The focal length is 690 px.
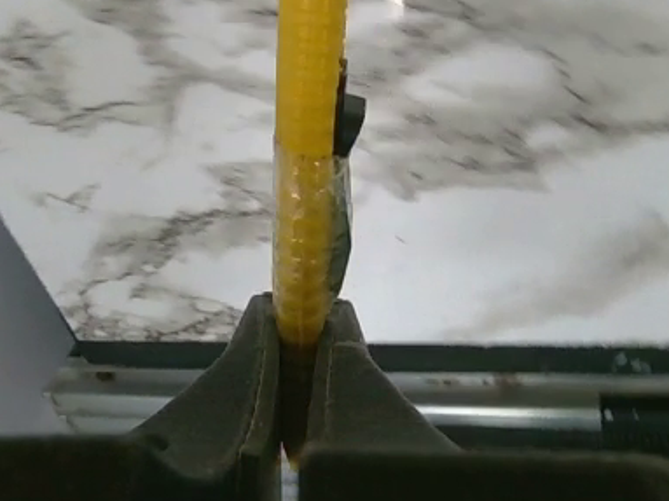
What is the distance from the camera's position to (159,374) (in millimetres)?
344

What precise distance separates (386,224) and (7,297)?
0.204 meters

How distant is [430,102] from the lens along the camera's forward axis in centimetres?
21.2

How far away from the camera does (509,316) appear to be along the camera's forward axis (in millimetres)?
259

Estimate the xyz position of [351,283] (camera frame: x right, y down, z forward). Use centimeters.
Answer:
(0.7, 1.3, 26.9)

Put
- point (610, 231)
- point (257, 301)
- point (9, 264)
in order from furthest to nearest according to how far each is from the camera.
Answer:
point (9, 264) > point (610, 231) > point (257, 301)

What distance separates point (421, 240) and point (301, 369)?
147 mm

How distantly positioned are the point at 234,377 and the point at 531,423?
0.222m

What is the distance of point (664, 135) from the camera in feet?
0.652

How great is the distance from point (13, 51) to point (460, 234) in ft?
0.565

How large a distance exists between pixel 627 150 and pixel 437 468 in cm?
19.5

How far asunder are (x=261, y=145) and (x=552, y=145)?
98 millimetres

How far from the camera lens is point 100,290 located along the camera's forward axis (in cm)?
31.2

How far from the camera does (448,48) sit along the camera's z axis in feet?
0.655

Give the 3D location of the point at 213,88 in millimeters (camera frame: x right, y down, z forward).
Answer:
(-41, -55, 229)

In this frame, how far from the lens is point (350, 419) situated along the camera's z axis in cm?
8.2

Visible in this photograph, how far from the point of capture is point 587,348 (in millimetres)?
259

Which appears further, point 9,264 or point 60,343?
point 60,343

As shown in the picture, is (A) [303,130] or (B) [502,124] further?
(B) [502,124]

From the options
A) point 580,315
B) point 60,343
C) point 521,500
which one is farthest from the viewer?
point 60,343

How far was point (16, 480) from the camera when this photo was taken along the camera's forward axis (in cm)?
3.3

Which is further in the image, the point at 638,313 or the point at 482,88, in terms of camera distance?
the point at 638,313

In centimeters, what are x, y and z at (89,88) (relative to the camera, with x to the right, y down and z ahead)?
(-8.7, -5.8, 24.2)
